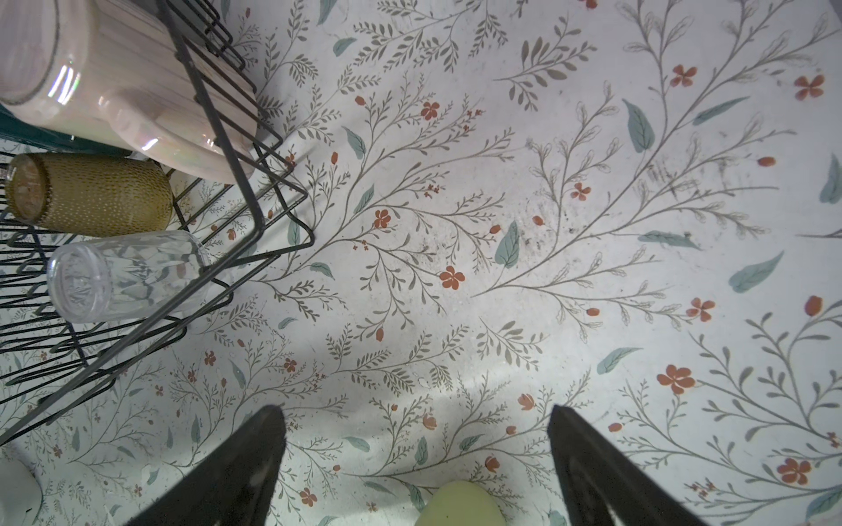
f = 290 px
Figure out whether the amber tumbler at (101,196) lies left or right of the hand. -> For the amber tumbler at (101,196), it's left.
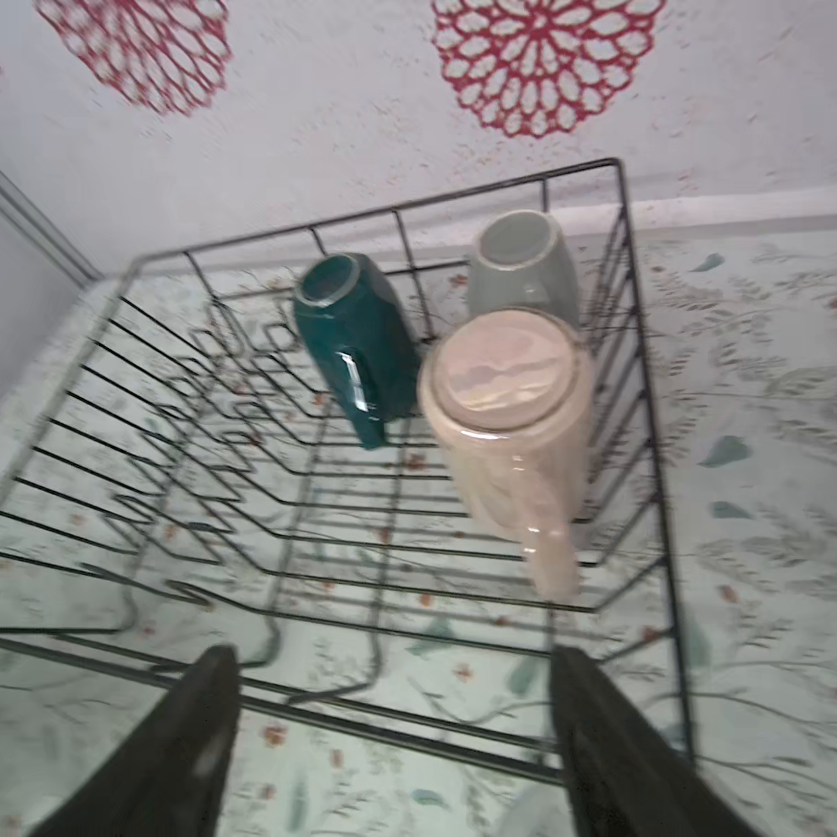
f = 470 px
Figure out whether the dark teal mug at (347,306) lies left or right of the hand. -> For the dark teal mug at (347,306), it's left.
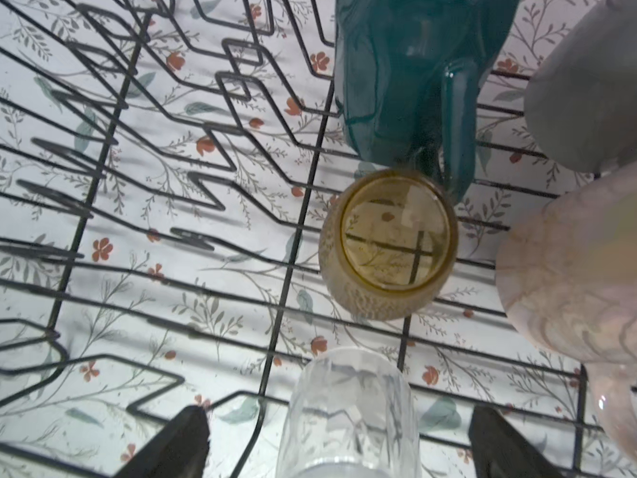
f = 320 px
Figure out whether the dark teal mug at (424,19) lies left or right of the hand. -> For the dark teal mug at (424,19), it's right.
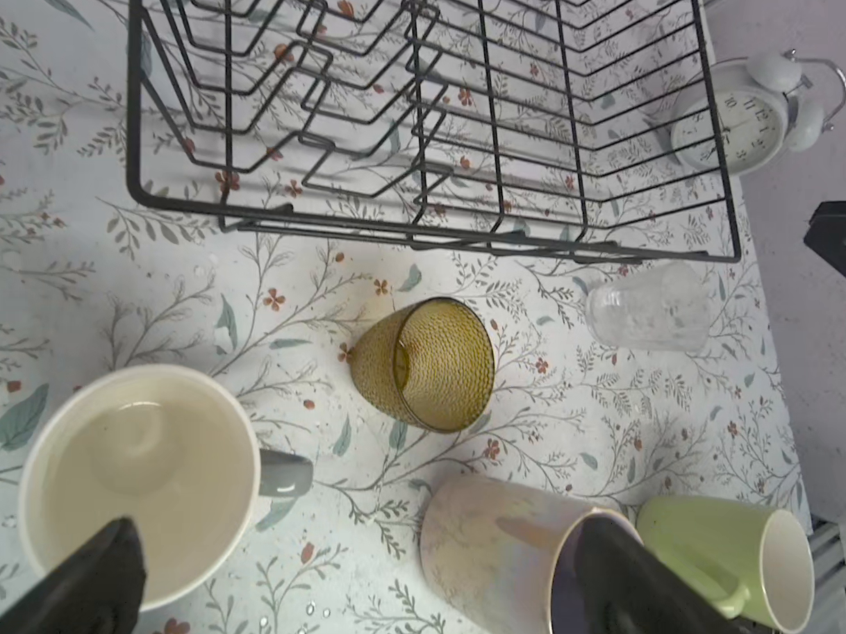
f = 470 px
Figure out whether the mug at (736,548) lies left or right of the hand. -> For the mug at (736,548), it's right.
